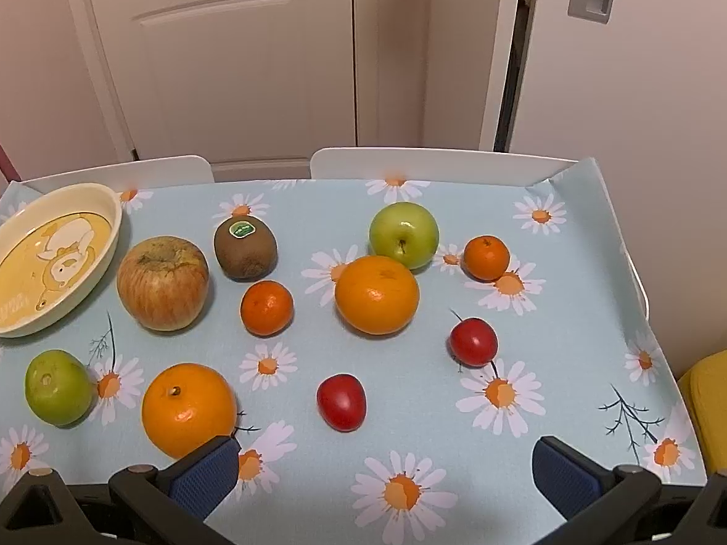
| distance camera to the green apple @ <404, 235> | 342 millimeters. |
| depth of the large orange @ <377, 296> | 307 millimeters. |
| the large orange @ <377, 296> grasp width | 58 millimeters. |
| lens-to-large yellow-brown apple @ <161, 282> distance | 291 millimeters. |
